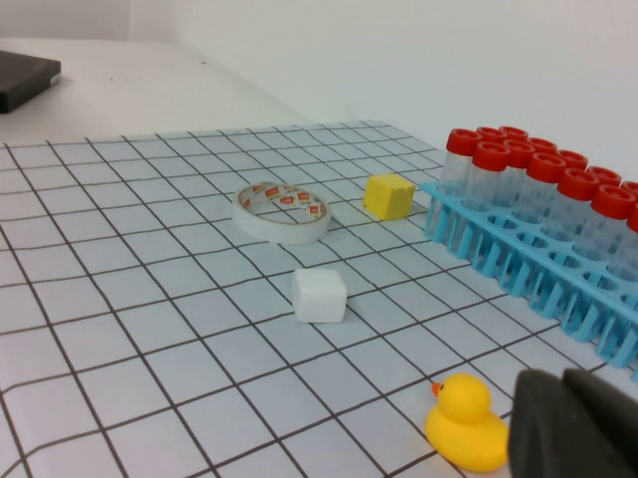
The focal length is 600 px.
The surface at (x=351, y=295) closer than the surface at (x=370, y=71)?
yes

What's the depth of the surface at (x=234, y=68) in this frame? [inches]
45.7

Could you check which is nearer to the camera, the yellow duck at (x=468, y=423) or the surface at (x=547, y=457)?
surface at (x=547, y=457)

What's the distance to the surface at (x=260, y=193) from the camera position? [inches]
23.6

